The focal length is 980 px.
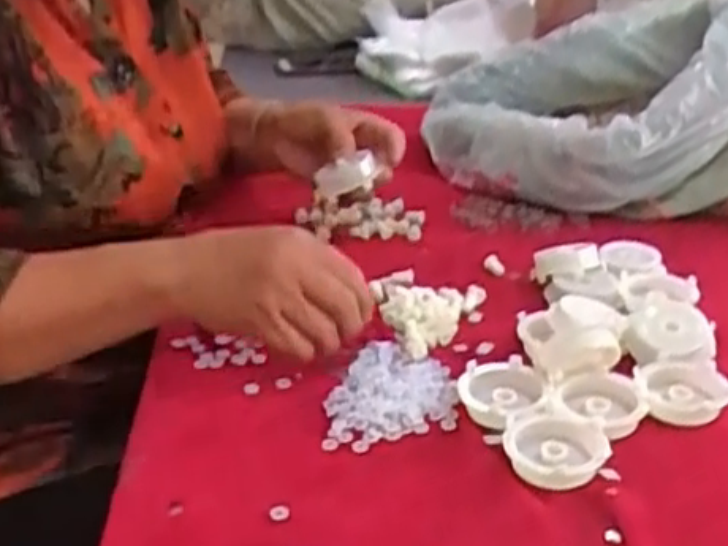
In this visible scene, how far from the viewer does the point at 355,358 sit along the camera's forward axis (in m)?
0.651

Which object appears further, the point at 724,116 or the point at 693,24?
the point at 693,24

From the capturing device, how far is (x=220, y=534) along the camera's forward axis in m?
0.514

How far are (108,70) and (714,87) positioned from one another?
1.715 feet

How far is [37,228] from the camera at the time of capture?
0.721m

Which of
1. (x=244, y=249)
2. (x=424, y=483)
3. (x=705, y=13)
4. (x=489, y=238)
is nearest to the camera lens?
(x=424, y=483)

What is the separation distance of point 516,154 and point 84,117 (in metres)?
0.410

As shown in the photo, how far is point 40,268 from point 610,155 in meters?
0.468

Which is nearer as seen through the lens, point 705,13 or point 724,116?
point 724,116

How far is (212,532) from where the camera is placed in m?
0.516

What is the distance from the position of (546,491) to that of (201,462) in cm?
19.5

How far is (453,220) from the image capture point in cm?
87.6

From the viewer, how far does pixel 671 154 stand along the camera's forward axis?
2.783 feet

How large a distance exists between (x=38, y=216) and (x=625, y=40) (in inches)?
27.60

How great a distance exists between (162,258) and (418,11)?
113.1 cm

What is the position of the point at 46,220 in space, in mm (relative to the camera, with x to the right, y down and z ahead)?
(-227, -38, 718)

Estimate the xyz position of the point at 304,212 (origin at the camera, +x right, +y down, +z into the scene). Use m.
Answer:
(-0.052, -0.053, 0.866)

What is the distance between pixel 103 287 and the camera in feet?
1.986

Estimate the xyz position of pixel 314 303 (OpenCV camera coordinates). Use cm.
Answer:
(-3.0, 1.8, 60.7)

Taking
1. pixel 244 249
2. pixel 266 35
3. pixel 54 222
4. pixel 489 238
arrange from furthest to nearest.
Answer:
1. pixel 266 35
2. pixel 489 238
3. pixel 54 222
4. pixel 244 249

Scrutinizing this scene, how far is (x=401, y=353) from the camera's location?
2.161ft

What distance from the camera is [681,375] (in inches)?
24.04

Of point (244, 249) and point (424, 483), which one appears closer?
point (424, 483)
